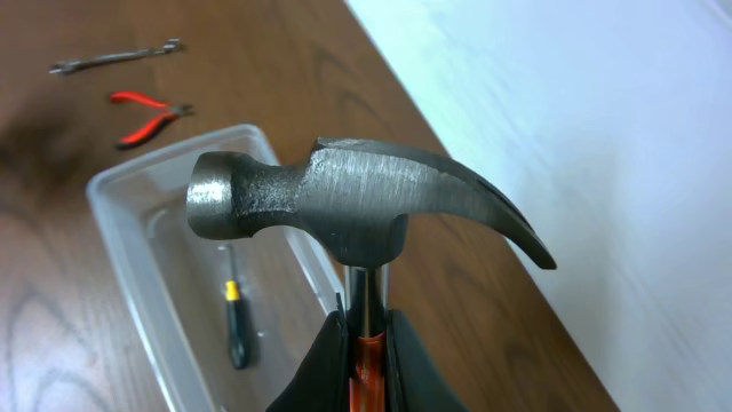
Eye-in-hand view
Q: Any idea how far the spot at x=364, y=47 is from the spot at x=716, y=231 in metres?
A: 0.524 m.
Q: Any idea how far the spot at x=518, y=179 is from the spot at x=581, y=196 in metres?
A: 0.084 m.
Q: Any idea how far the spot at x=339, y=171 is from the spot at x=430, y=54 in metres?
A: 0.524 m.
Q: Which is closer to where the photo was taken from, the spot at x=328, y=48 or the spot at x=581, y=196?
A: The spot at x=581, y=196.
